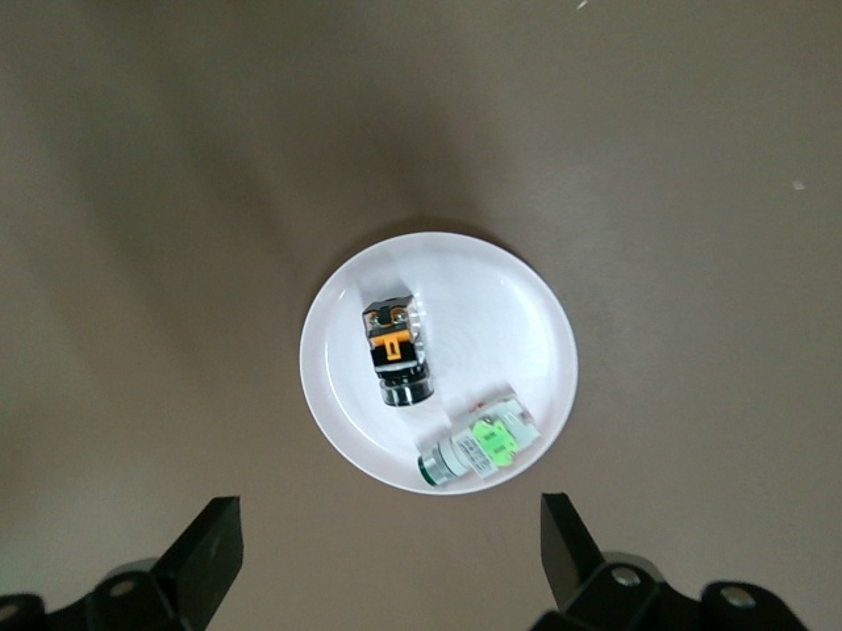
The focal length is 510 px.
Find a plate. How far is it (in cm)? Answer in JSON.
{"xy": [495, 327], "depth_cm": 33.7}
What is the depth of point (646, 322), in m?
0.33
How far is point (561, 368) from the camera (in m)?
0.33
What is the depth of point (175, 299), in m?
0.36
